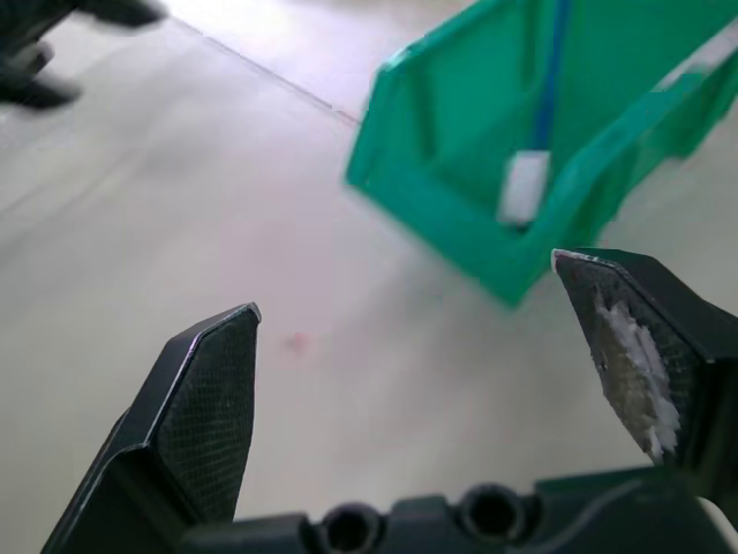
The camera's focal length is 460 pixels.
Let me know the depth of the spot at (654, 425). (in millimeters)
About 69 mm.

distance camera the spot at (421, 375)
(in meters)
About 0.202 m.

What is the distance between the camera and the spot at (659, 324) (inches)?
About 2.6 in.

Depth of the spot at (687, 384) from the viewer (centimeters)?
About 6.1 cm.

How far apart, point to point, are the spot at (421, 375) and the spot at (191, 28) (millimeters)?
About 402 mm.

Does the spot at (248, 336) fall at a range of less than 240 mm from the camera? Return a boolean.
True

